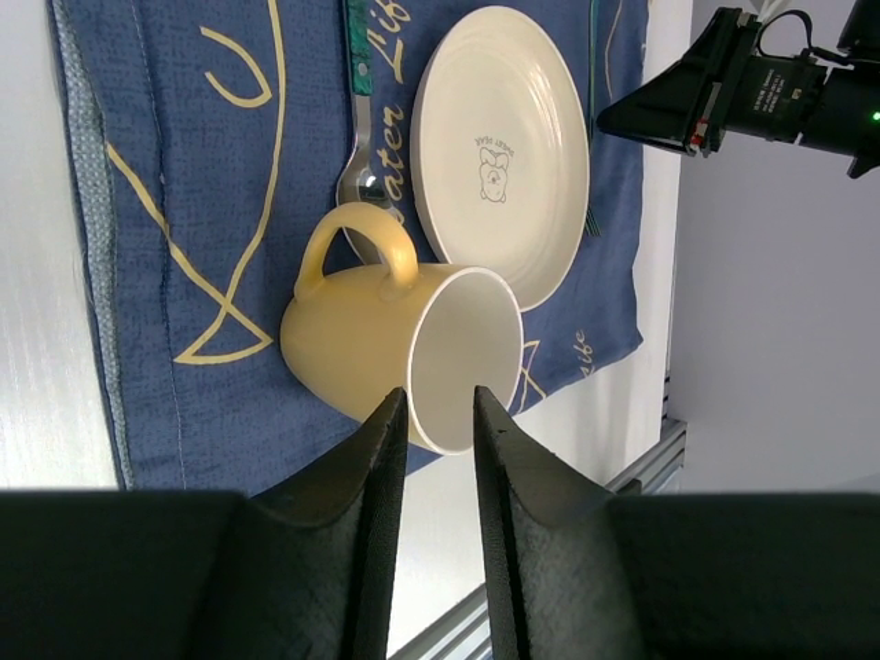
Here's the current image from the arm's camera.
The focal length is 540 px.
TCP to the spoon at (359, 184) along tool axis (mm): 162
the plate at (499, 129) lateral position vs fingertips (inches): right by 1.6
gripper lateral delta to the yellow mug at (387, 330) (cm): left by 2.0
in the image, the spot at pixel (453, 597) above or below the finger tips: below
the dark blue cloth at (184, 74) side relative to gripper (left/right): left
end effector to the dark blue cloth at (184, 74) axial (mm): 137
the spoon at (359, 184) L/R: left
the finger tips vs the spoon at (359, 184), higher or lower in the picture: lower
